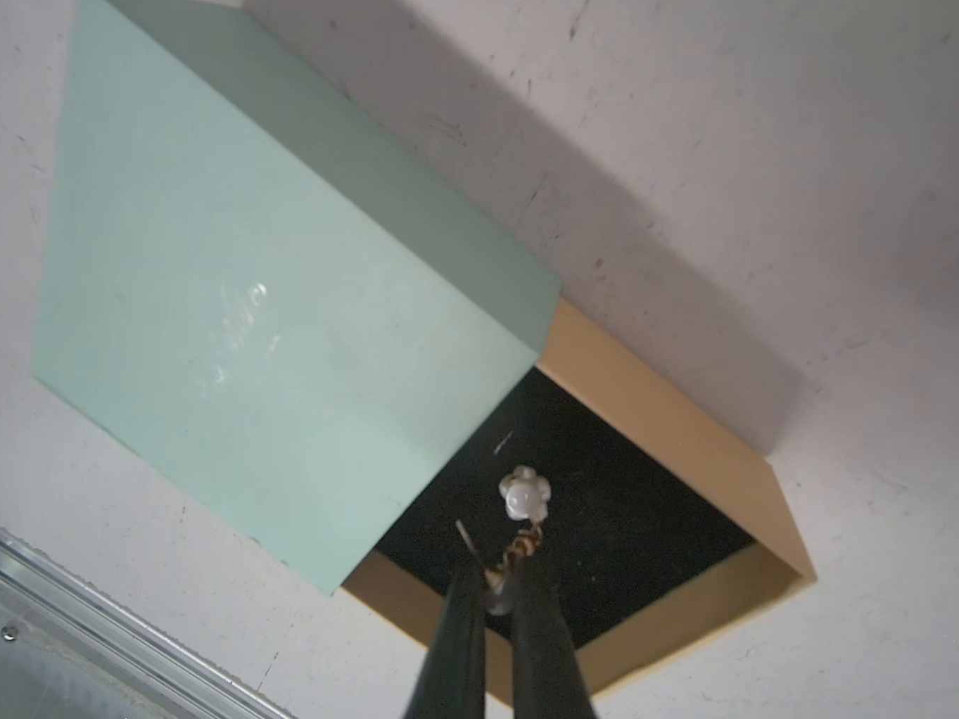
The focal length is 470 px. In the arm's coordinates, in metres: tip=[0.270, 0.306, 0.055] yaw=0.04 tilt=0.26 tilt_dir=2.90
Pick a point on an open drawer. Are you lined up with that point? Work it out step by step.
Open drawer: pixel (681, 437)
Spot straight below the gripper: (501, 473)
Error right in the image ≈ 0.038 m
Error up in the image ≈ 0.024 m
Image right, in the arm's axes = (cos(yaw), sin(yaw)) = (cos(0.04), sin(0.04)) = (0.999, 0.040)
Image up, in the arm's axes = (-sin(yaw), cos(yaw)) = (-0.040, 0.999)
Move = error right * image right + error up * image up = 0.038 * (0.999, 0.040) + 0.024 * (-0.040, 0.999) = (0.037, 0.025) m
New position = tip + move = (0.270, 0.306) + (0.037, 0.025) = (0.307, 0.331) m
Length of the move = sqrt(0.037^2 + 0.025^2) = 0.045 m
Lined up (within 0.02 m)? 0.045 >= 0.02, so no
